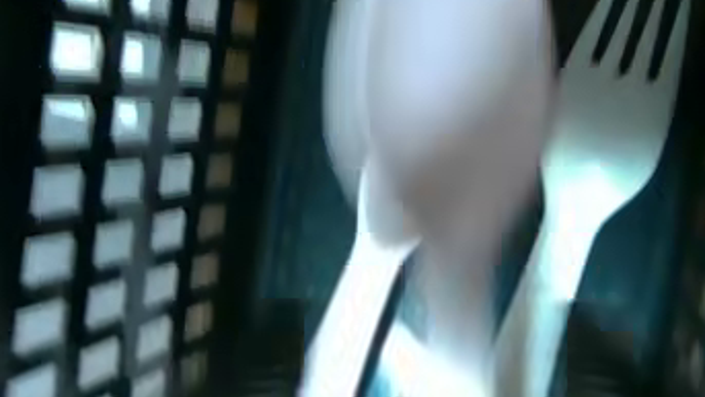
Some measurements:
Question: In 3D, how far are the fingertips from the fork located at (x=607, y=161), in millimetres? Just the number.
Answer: 71

